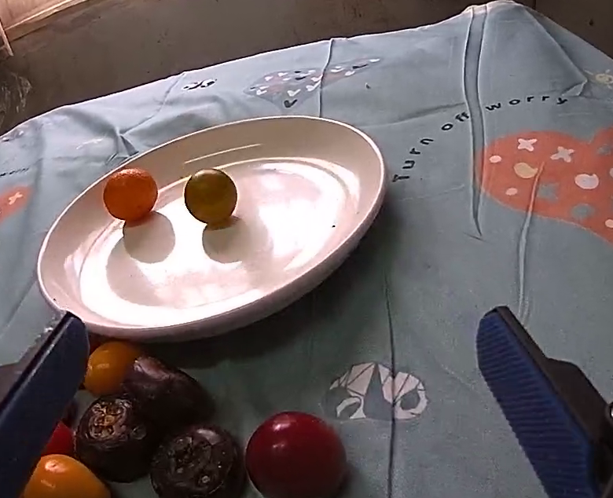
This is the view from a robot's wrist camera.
Between the spot at pixel <265, 412> and the white plate at <340, 216>, the nearer to the camera turns out to be the spot at pixel <265, 412>.
The vector from the red ball-shaped fruit at <297, 459> to the small orange mandarin at <130, 195> has a length of 25 cm.
Measured point to point, the white plate at <340, 216> and the yellow-green citrus at <211, 196> are 9 cm apart.
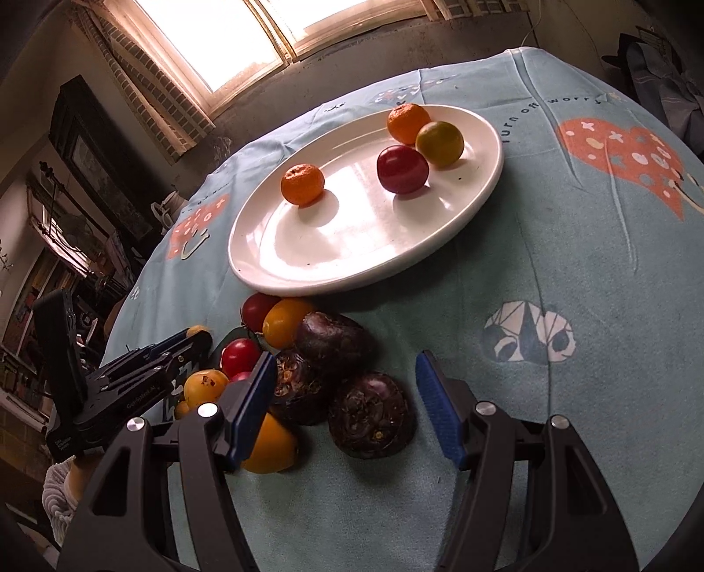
Between the dark wrinkled fruits at <372, 416> and the spot at pixel <177, 490>, the nearer to the camera turns out to be the dark wrinkled fruits at <372, 416>.
The vector from the spot at pixel <460, 314> to the dark wrinkled fruits at <372, 416> has a length of 7 cm.
Measured point to point, the spot at pixel <177, 490> and the spot at pixel <240, 354> are 14 cm apart.
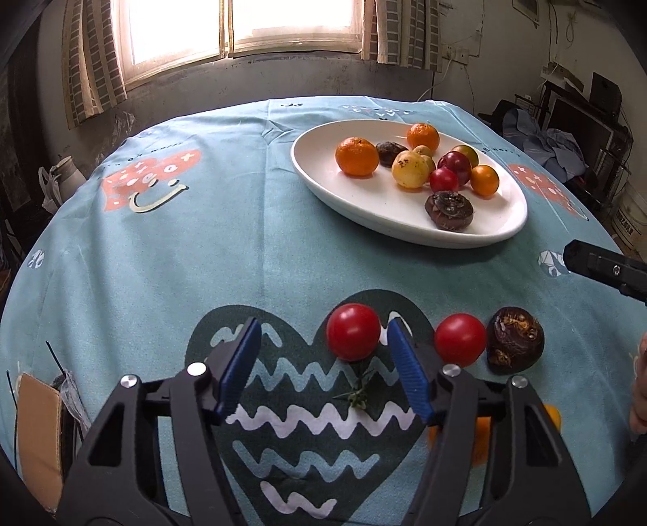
Between the red tomato at <353, 332> and the spot at pixel <477, 299>, the nearer to the camera turns out to be the red tomato at <353, 332>.
The vector from the red tomato at <353, 332> to the spot at pixel <477, 299> has a length of 10 cm.
Measured point to point, the spot at pixel <373, 331> and the dark passion fruit at <514, 339> are 9 cm apart.
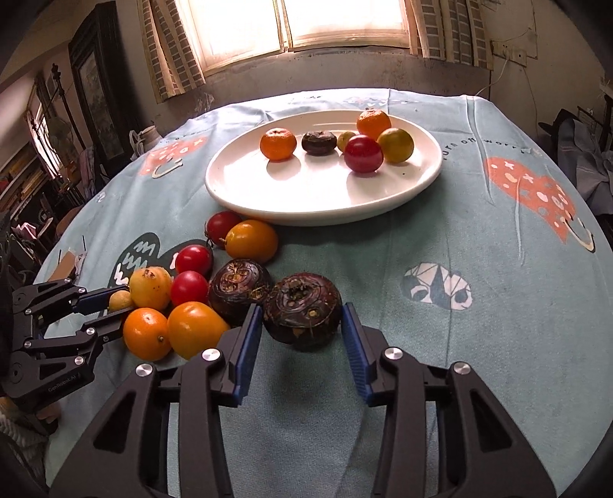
Between the spot at pixel <394, 171> and the white plate at <229, 199>, the nearer to the camera turns out to be the white plate at <229, 199>.
The vector from the white plate at <229, 199> to the spot at pixel <357, 242> has a length of 10 cm.
Measured point to point, the spot at pixel <214, 94> and the spot at pixel <419, 335> are 137 cm apart.
